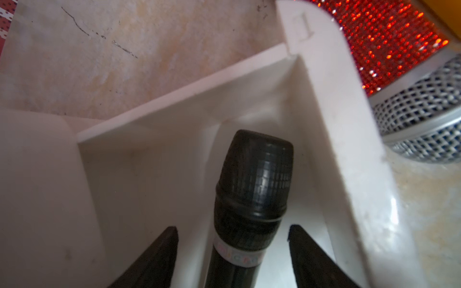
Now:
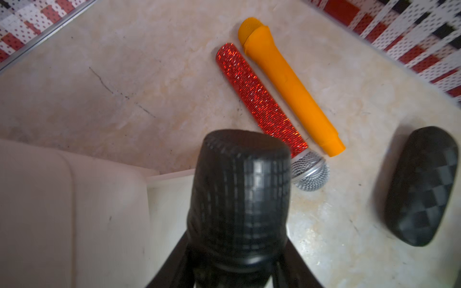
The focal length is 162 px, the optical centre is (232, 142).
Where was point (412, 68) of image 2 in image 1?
out of view
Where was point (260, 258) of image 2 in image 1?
moved
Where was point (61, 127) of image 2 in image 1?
[55, 92]
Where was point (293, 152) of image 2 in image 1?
[395, 69]
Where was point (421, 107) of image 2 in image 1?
out of view
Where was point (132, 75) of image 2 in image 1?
[103, 0]
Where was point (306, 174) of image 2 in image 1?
[440, 123]
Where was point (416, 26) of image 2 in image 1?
out of view
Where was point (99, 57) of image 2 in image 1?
out of view
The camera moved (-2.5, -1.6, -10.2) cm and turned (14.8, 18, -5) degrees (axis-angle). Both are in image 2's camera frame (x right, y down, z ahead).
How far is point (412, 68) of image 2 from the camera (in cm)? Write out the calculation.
Same point in image 1: out of view, so can't triangulate
Depth by eye ≈ 33.9 cm
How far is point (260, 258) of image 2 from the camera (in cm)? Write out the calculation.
Same point in image 1: it moved, so can't triangulate
Depth by eye ≈ 6.2 cm
